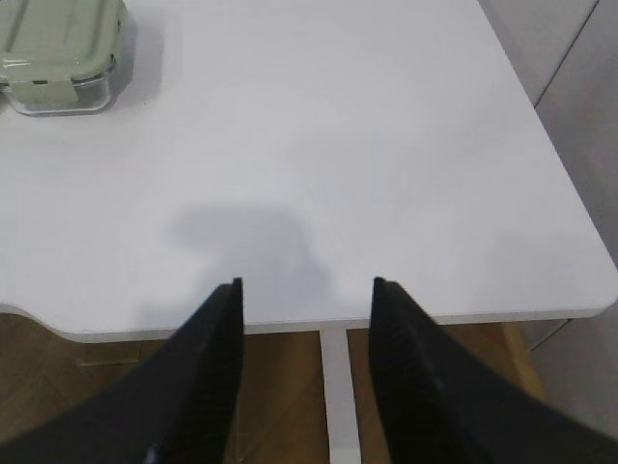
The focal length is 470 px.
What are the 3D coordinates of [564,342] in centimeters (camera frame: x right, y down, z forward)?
(45.7, 23.2, 86.3)

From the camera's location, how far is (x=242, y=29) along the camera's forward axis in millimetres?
517

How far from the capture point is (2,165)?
1.269ft

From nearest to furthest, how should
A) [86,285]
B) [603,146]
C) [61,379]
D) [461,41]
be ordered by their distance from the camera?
[86,285] < [461,41] < [603,146] < [61,379]

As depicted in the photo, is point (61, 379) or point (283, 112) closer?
point (283, 112)

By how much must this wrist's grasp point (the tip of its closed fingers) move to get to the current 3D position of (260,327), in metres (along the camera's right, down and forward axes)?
(-0.034, 0.053, 0.209)

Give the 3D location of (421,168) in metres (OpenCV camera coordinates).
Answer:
(0.097, -0.040, 0.419)

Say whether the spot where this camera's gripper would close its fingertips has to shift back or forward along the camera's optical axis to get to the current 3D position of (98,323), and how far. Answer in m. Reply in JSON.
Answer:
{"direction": "forward", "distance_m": 0.198}

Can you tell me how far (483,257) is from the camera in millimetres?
370

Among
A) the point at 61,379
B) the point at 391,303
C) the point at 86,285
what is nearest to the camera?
the point at 391,303

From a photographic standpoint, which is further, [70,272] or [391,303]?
[70,272]

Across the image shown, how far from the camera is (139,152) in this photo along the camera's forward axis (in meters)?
0.407

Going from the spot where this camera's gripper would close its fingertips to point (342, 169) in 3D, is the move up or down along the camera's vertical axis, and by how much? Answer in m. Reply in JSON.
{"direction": "up", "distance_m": 0.064}

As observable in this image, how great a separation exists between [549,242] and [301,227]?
199mm

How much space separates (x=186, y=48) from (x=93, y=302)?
28.4 cm

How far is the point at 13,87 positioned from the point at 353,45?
323 millimetres

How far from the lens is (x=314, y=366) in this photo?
1144mm

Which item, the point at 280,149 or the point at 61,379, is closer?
the point at 280,149

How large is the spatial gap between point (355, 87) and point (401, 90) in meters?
0.046

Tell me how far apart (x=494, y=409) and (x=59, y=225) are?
363mm

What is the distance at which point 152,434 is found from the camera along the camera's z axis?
0.200ft

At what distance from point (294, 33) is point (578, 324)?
688mm

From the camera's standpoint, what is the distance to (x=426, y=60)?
0.508 m

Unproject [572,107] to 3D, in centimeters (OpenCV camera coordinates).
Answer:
(47.9, -19.6, 87.8)

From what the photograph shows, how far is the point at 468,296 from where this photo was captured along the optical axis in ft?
1.149

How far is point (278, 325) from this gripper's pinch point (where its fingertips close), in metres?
0.217

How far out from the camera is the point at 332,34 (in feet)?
1.714
